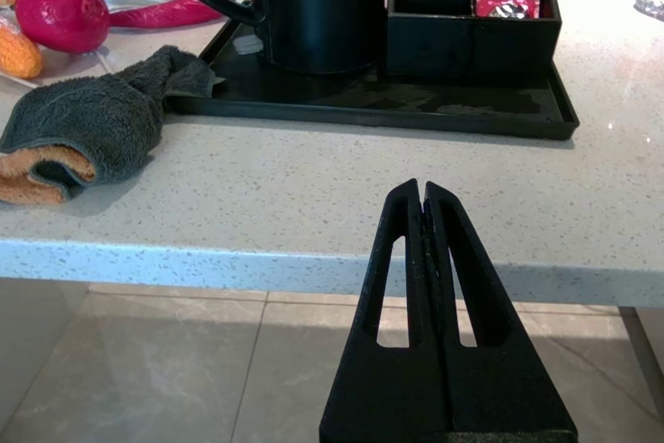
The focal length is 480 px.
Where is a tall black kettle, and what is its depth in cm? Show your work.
Pixel: (315, 15)
Endpoints: (221, 12), (384, 12)
Size in pixels = 384 - 221 = 163 px
Physical size ≈ 15.5 cm
Distance = focal length × physical size / size in pixels = 480 × 15.5 / 163 = 45.6 cm
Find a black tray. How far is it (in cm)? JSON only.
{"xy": [512, 107], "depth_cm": 44.6}
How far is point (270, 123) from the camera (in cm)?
42.4
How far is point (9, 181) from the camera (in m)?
0.341
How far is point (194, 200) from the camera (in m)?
0.349
